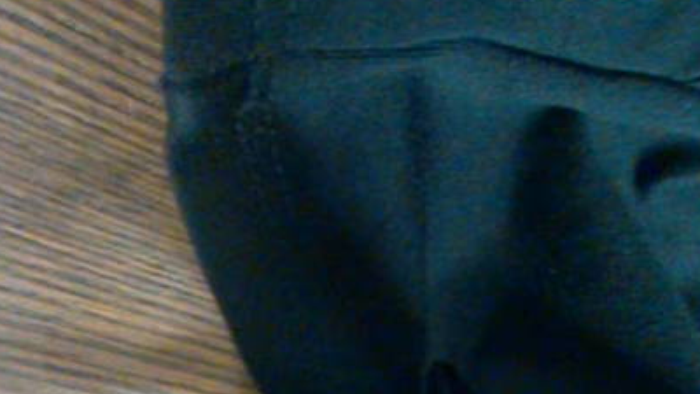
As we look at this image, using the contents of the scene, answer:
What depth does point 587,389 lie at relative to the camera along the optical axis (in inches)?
4.38

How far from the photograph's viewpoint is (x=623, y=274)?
0.337 ft

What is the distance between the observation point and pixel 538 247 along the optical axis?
0.100 metres

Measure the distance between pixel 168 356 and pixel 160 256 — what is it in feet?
0.054

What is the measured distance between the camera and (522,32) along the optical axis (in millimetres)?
85

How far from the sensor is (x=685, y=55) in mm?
96

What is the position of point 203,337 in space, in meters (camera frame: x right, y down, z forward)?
(-0.022, 0.021, 0.087)

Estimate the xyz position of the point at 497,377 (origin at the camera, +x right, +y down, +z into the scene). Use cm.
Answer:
(2.8, 3.4, 10.6)

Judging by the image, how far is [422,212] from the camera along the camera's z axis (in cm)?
9.1

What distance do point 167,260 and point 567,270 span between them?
2.70 inches

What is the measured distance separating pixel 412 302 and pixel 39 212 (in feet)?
0.184

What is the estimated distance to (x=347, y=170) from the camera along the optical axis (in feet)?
0.272

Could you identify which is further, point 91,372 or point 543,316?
point 543,316

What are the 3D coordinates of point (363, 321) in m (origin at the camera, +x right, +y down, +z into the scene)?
(0.002, 0.020, 0.091)

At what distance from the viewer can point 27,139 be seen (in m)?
0.070

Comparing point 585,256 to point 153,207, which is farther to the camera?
point 585,256

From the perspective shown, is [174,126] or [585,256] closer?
[174,126]

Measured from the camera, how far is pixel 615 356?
0.110 meters

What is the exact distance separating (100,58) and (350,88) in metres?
0.032
